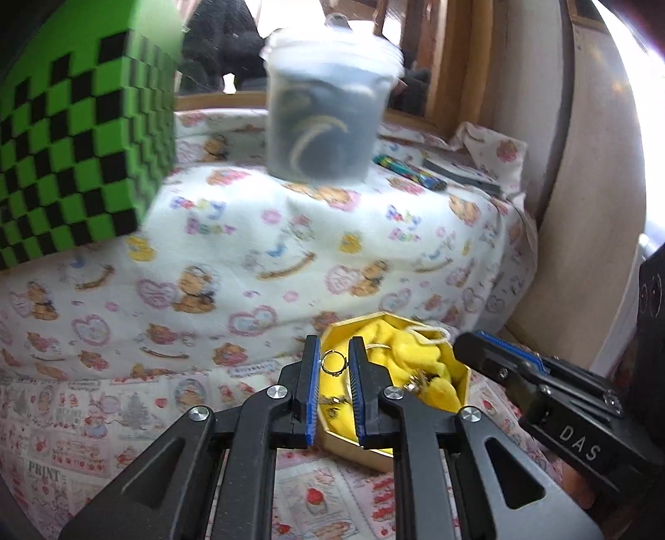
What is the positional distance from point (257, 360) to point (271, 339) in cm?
3.0

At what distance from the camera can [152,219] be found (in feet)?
0.35

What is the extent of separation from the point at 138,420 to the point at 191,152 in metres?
0.23

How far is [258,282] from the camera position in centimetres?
16.1

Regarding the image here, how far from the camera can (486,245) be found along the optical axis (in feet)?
0.79

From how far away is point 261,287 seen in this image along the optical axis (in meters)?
0.16

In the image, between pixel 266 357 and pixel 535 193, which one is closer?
pixel 266 357

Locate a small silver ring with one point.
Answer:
(333, 362)

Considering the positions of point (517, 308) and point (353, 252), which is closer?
point (353, 252)

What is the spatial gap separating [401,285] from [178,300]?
0.592ft

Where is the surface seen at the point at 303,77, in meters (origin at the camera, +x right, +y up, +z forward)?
(-0.016, 0.113, 0.112)

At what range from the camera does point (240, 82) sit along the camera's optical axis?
31.1cm

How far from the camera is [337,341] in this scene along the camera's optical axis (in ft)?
0.68

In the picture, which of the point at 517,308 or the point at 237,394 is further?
the point at 517,308

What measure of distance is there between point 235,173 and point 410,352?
18.5cm

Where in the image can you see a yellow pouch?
(416, 357)

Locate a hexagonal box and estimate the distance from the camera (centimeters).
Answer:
(464,386), 15.6 centimeters

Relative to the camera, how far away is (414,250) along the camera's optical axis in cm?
19.2

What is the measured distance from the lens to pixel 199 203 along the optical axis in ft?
0.39

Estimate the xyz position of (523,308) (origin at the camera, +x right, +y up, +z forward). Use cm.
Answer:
(28.0, -4.6, 29.2)
